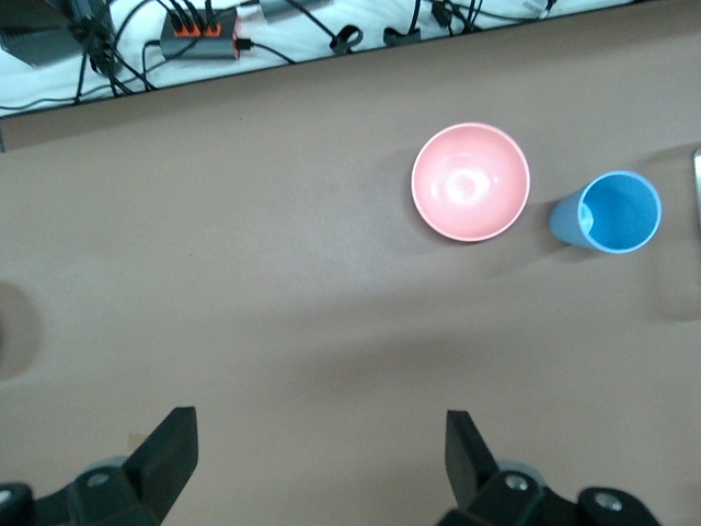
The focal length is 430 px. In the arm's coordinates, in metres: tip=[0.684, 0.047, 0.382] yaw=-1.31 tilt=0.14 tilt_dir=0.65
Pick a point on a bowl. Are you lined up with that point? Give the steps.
Bowl: pixel (471, 175)
Going straight down, the gripper lands at: (358, 314)
Gap right in the picture: about 0.144 m
Gap up in the picture: about 0.174 m
Picture right, in the arm's axes = (cos(yaw), sin(yaw)) = (cos(-1.31), sin(-1.31)) = (0.258, -0.966)
Picture up, in the arm's axes = (-sin(yaw), cos(yaw)) = (0.966, 0.258)
Move = gap right * picture right + gap up * picture up = 0.144 * (0.258, -0.966) + 0.174 * (0.966, 0.258) = (0.205, -0.094) m
Target = tip + move = (0.684, 0.047) + (0.205, -0.094) = (0.889, -0.047) m
Distance to move = sqrt(0.205^2 + (-0.094)^2) = 0.226 m
Lined up (within 0.02 m)? 0.226 >= 0.02, so no
